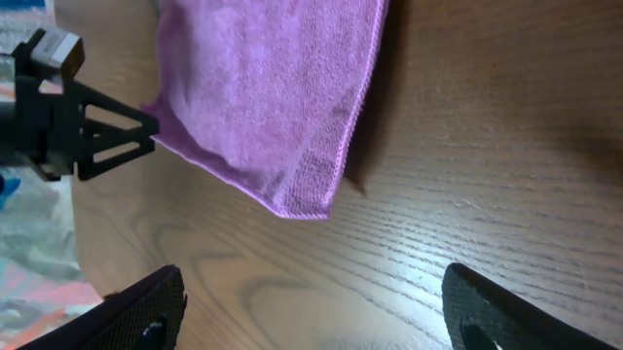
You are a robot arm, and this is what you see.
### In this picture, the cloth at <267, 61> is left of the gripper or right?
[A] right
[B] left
[B]

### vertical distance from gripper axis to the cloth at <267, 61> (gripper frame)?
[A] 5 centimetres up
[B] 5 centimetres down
[A]

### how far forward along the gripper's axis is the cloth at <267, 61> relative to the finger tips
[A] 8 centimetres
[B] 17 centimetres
[B]

